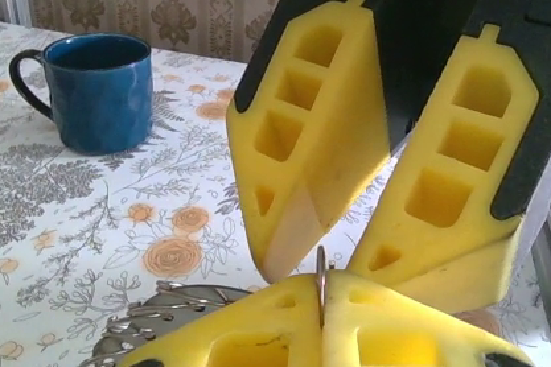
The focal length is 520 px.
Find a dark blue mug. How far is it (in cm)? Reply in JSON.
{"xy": [99, 78], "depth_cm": 41.1}
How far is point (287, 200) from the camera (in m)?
0.109
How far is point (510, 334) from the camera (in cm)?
32.3
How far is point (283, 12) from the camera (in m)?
0.129
